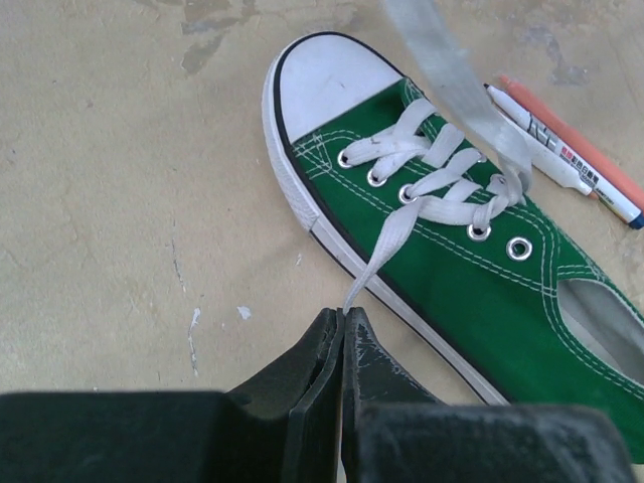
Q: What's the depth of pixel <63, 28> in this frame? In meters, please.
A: 0.252 m.
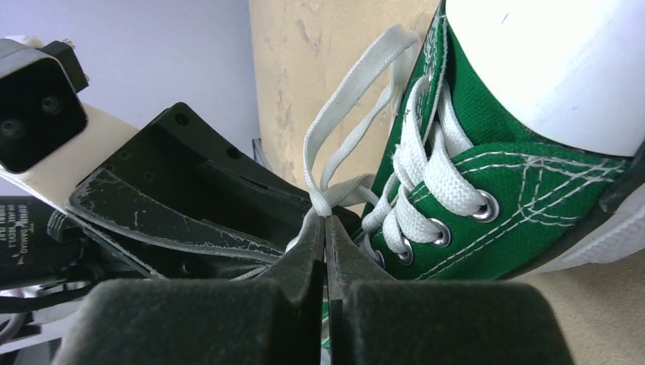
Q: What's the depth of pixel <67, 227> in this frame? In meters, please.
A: 0.193 m.
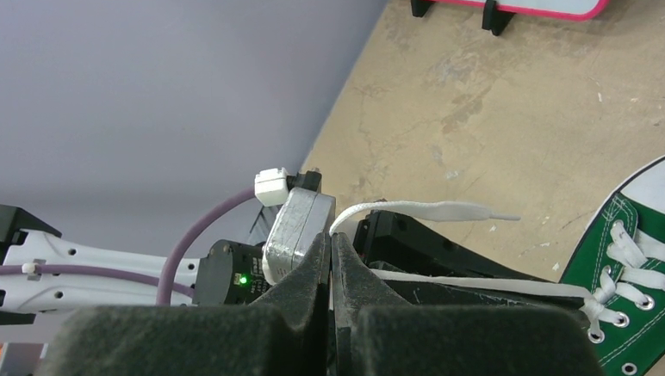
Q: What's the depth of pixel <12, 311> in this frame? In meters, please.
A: 0.313 m.
